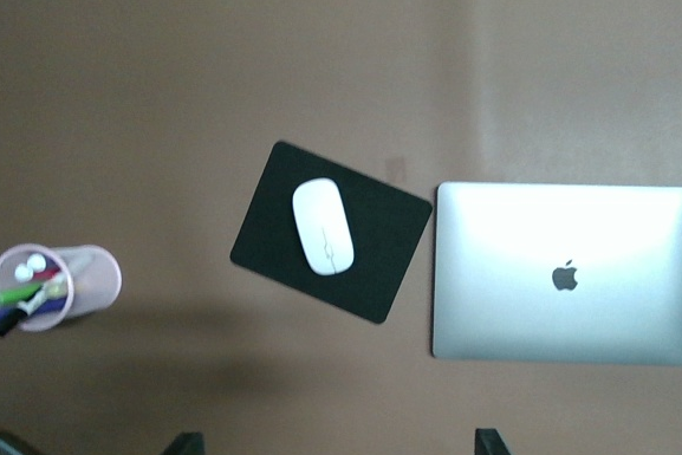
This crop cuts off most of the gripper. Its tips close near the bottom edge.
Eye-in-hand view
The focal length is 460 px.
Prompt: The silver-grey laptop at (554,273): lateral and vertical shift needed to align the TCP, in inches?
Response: right 8.9, up 0.9

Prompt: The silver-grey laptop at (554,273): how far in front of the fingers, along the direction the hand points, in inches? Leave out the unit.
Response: 14.9

